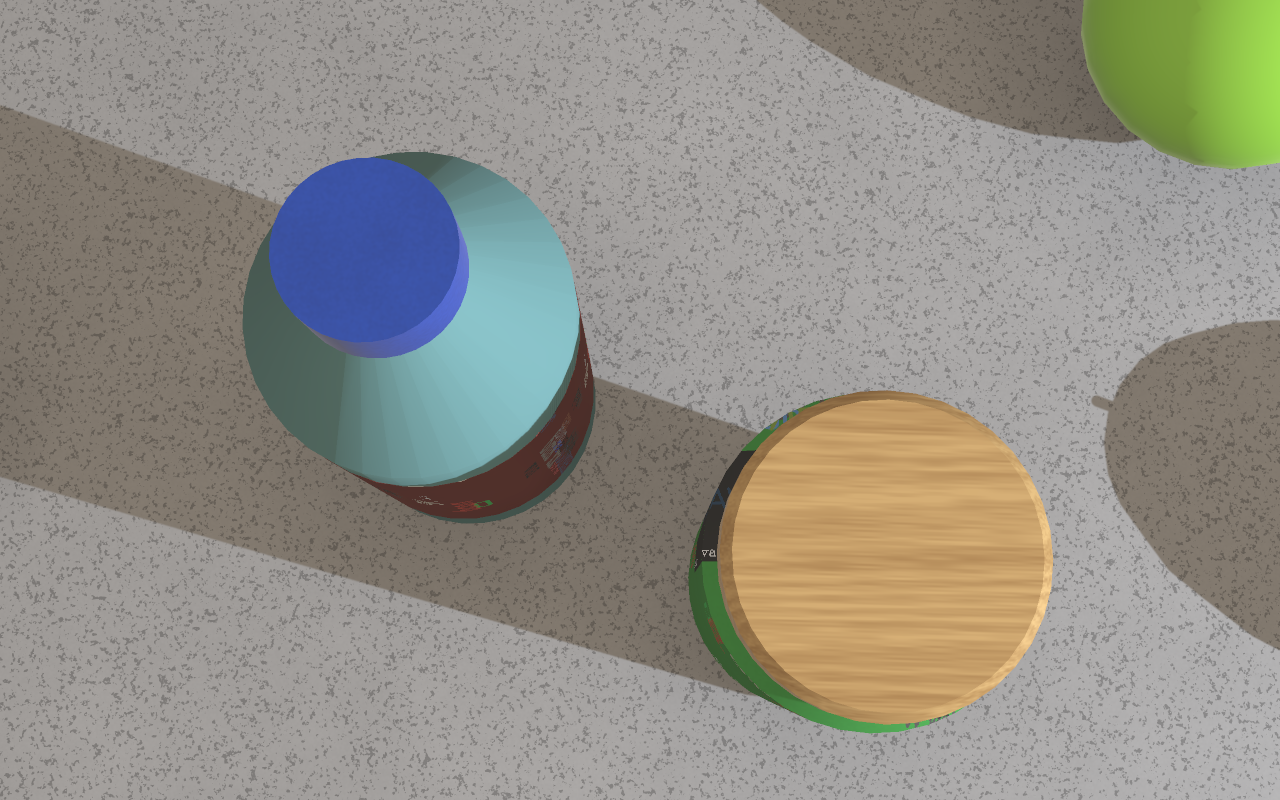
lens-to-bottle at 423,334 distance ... 238 mm
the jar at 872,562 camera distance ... 254 mm
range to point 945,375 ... 379 mm
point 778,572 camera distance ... 254 mm
